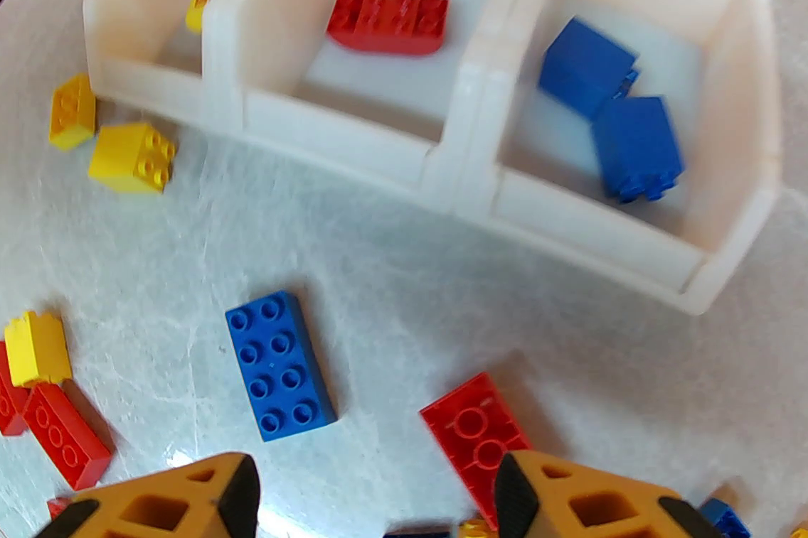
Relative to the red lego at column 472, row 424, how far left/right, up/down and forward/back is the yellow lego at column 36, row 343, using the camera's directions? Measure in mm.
238 mm left / 10 mm up / 46 mm forward
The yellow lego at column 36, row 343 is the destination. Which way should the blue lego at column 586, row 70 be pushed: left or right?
Left
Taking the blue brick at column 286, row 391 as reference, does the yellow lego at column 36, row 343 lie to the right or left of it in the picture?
Left
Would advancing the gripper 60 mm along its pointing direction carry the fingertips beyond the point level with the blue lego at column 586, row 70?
No
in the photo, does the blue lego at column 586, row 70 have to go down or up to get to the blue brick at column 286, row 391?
Down
